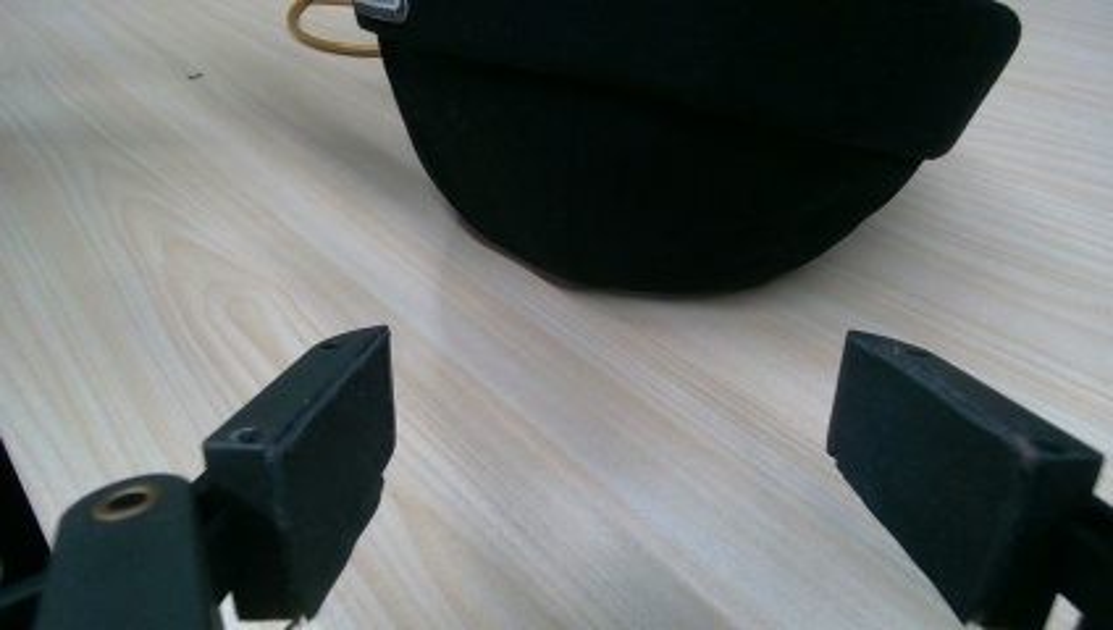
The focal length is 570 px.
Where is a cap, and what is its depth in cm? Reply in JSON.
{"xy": [683, 145], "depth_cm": 14.1}
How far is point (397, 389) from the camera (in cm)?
17.2
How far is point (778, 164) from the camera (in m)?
0.145
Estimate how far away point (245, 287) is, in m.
0.206
